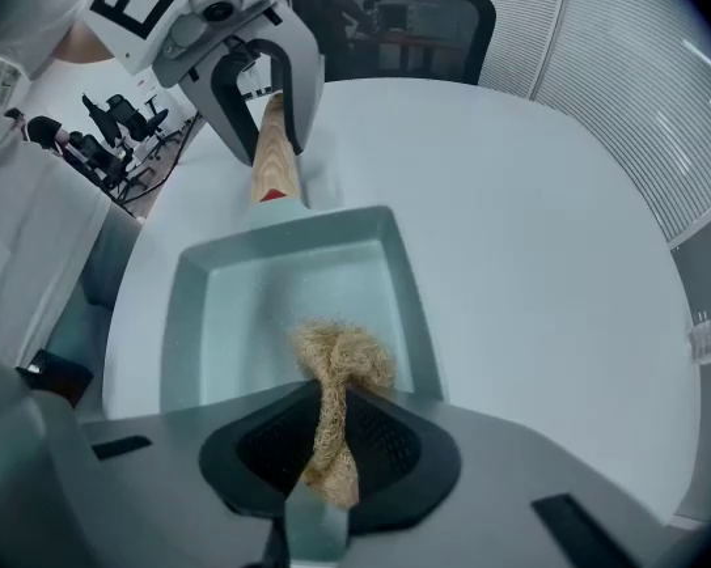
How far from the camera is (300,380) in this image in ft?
0.36

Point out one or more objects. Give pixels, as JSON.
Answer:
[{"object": "white round table", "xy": [532, 246]}]

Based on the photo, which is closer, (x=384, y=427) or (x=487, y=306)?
(x=384, y=427)

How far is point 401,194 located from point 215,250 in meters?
0.15

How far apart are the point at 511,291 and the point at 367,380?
0.12 m

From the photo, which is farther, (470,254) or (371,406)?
(470,254)

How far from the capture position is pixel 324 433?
9.0 cm

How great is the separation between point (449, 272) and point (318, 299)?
0.294 ft

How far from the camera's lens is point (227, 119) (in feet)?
0.31

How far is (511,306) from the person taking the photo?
11.7 cm

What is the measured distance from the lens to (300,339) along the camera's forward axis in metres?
0.12

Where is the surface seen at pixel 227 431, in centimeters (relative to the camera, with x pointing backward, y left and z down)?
(-4.8, 4.1, 4.9)

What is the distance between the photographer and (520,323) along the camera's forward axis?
0.11 meters

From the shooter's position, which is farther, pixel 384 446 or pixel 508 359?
pixel 508 359

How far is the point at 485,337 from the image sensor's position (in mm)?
111

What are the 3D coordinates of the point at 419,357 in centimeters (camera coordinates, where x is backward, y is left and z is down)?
(-10.0, -3.4, 3.9)

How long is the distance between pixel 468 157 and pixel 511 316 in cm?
16.5

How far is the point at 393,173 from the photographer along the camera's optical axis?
0.17 metres
